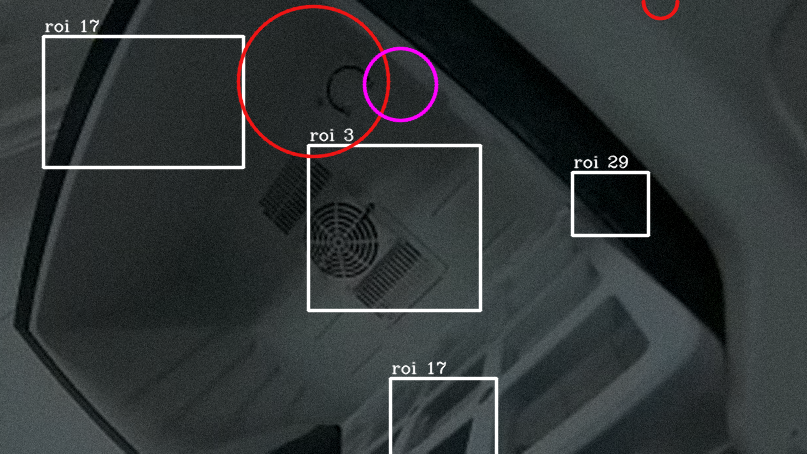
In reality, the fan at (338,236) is 3 inches wide.
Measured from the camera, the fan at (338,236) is 16 inches away.
